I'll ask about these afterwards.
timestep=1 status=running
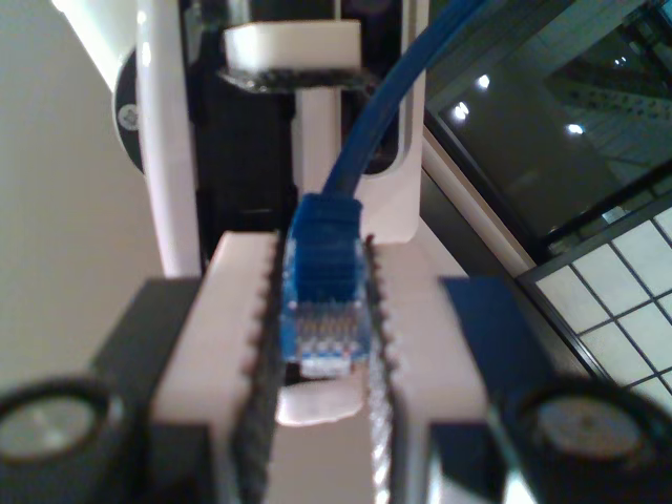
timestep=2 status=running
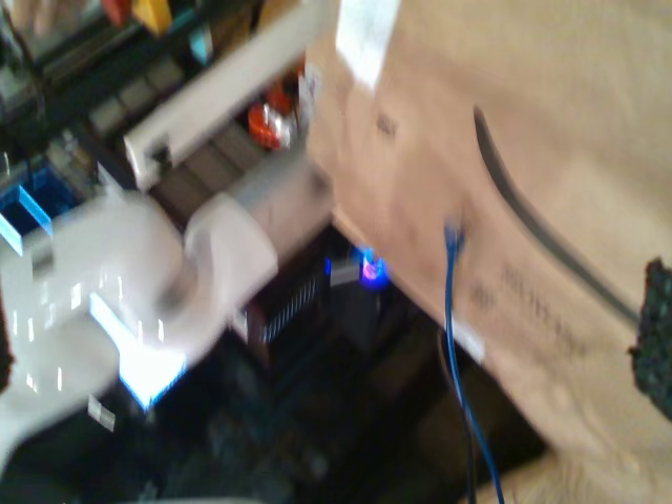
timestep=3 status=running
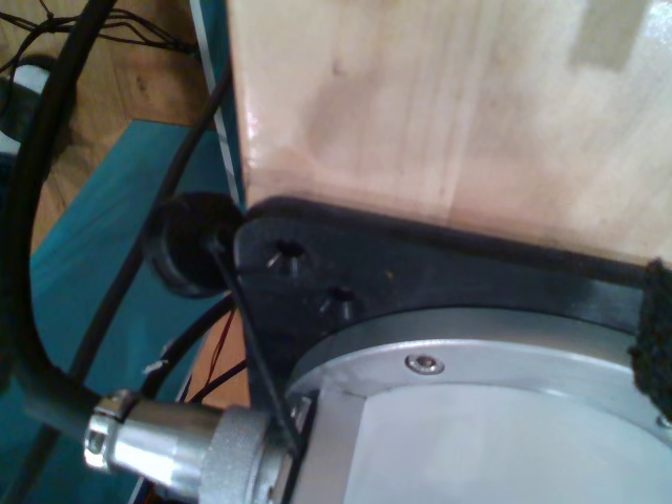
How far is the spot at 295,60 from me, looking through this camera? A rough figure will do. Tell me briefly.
Somewhere near 0.1 meters.

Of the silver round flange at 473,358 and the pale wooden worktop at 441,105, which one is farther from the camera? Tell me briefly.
The silver round flange is deeper.

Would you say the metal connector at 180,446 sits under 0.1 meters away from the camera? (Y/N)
N

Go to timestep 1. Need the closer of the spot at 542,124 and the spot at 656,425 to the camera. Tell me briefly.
Should be the spot at 656,425.

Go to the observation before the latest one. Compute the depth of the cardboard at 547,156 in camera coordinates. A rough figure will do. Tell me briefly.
Looks like 0.4 meters.

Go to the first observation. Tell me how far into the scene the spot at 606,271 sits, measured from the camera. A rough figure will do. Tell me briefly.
The depth is 2.2 meters.

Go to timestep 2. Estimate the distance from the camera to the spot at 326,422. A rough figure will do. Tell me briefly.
Close to 2.5 meters.

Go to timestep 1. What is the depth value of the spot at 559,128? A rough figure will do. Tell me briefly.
The camera is 2.4 meters from the spot at 559,128.

